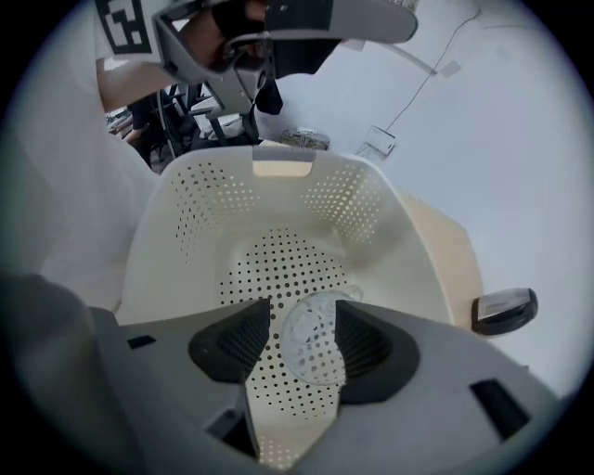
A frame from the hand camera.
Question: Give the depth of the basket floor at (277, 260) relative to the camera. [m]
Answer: 0.236m

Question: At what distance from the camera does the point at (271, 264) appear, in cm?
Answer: 23.0cm

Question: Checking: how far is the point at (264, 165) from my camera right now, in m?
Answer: 0.152m

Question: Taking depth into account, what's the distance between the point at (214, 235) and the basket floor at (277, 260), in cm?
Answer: 12.0cm

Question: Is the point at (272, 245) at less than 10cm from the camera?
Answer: no

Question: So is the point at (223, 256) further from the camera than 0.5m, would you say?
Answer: no

